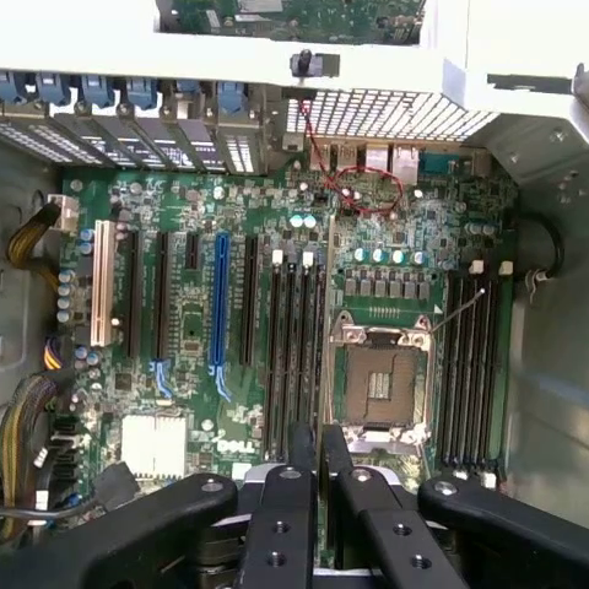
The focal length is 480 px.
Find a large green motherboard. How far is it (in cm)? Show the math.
Location: (273, 307)
Edge pixels: (59, 324), (507, 318)
Apparent span = √((507 - 59)² + (324 - 318)²) = 448 px
Actual span ≈ 31.5 cm
Depth = focal length · actual span / apparent span = 480 · 31.5 / 448 = 33.8 cm
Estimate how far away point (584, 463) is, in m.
0.258
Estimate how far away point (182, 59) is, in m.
0.182
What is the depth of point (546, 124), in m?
0.220
